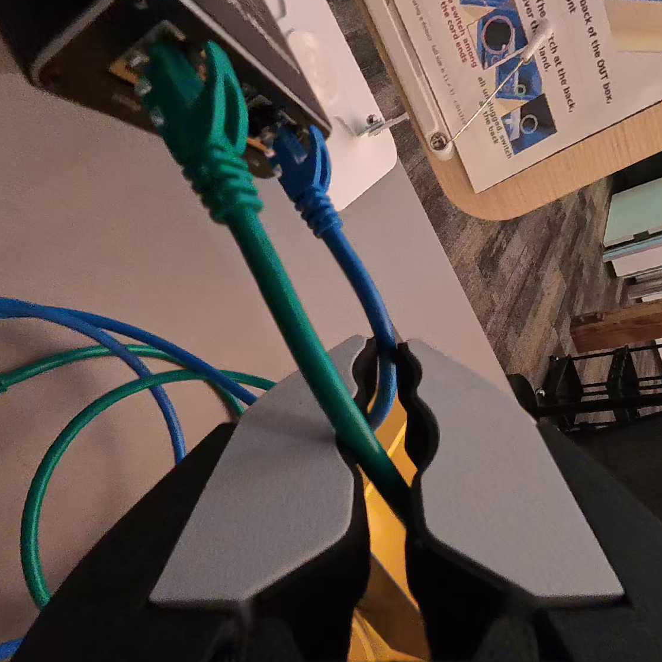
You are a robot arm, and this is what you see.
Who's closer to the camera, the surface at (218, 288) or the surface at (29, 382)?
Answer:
The surface at (29, 382)
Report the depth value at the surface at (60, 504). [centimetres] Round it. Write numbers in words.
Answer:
Twenty-six centimetres
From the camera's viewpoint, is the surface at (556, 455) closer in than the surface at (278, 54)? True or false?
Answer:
True
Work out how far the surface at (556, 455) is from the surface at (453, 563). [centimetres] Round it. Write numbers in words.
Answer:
Three centimetres
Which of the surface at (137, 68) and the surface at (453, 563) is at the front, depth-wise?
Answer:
The surface at (453, 563)
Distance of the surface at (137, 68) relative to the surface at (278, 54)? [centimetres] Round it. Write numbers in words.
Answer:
Four centimetres
